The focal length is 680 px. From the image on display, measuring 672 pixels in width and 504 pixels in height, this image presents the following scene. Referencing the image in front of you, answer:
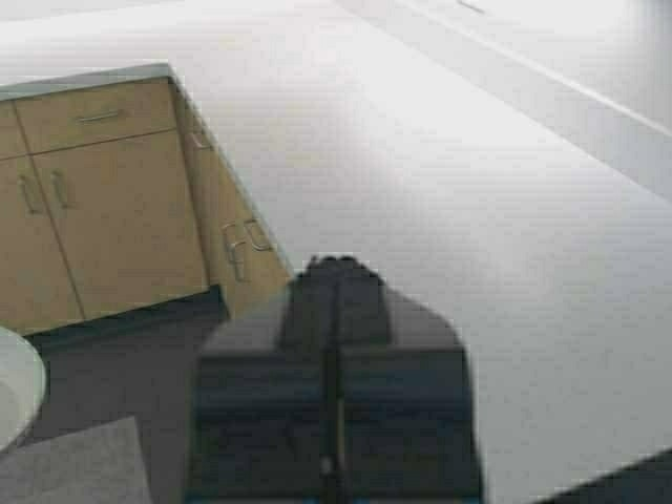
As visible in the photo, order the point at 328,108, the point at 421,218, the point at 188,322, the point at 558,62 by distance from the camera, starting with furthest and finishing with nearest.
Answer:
the point at 188,322 > the point at 328,108 > the point at 558,62 > the point at 421,218

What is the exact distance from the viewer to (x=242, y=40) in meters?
1.759

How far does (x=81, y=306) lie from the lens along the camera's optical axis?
1950 millimetres

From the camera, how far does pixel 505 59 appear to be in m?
1.321

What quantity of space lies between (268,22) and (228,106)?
0.618 m

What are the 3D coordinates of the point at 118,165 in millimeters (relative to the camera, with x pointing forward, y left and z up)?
(1774, 651, 184)

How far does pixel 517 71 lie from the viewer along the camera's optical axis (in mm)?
1297

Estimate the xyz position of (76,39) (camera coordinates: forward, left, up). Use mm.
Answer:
(1798, 773, 524)

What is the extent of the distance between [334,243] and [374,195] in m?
0.144

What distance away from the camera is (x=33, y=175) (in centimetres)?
170.5

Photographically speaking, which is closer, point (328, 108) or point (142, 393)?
point (328, 108)

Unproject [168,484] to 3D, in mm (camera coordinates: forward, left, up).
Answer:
(1539, 450, -572)

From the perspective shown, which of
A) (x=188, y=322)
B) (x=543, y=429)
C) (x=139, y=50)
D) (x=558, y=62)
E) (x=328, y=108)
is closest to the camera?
(x=543, y=429)

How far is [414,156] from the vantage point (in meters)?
1.162

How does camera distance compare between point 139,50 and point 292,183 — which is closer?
point 292,183

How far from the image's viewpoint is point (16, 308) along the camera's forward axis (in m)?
1.871

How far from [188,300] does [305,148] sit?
1.061 metres

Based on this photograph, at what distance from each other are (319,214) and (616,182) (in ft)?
1.576

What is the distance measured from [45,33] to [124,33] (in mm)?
225

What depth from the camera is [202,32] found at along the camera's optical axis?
1826 millimetres

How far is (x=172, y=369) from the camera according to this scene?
6.091 feet

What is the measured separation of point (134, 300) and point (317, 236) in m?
1.241

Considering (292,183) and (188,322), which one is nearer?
(292,183)
